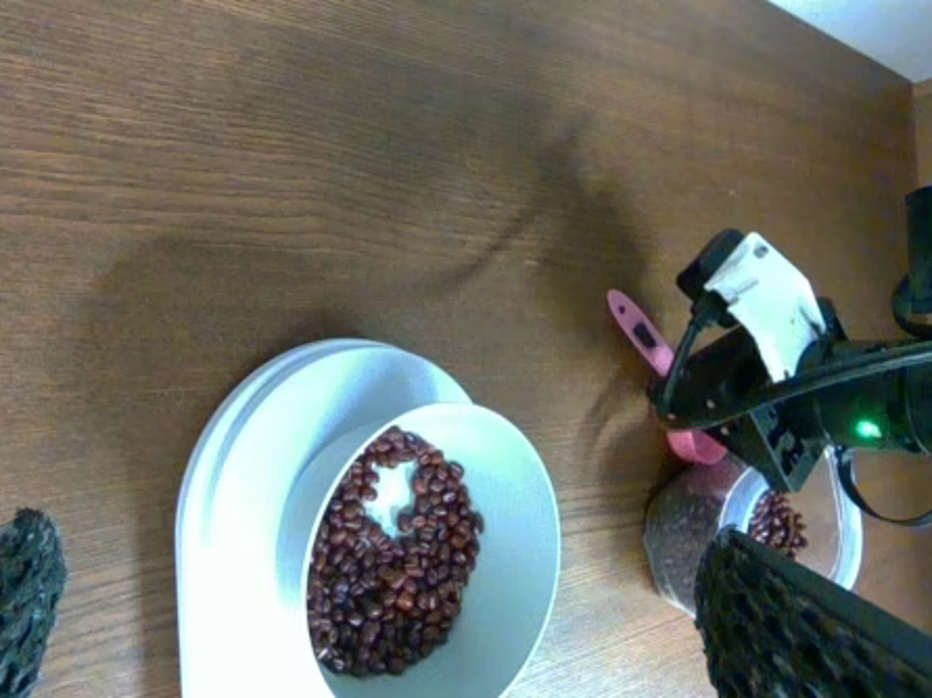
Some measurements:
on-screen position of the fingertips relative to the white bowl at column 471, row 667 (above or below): above
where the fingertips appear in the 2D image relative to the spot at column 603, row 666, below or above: above
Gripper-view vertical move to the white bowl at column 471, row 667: down
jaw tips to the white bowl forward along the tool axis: 0.108 m
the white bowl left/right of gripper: right
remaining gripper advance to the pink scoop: 0.300 m
